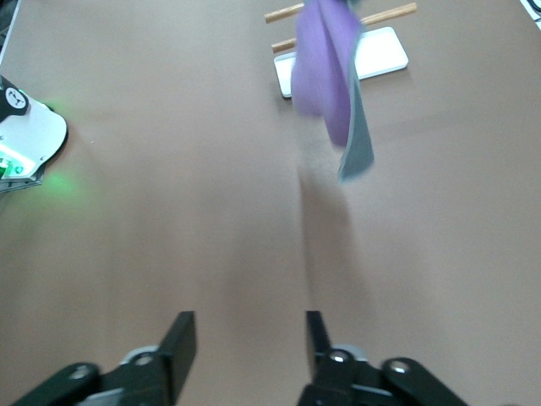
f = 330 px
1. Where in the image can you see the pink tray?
Pink tray not found
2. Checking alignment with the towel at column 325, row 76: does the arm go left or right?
Right
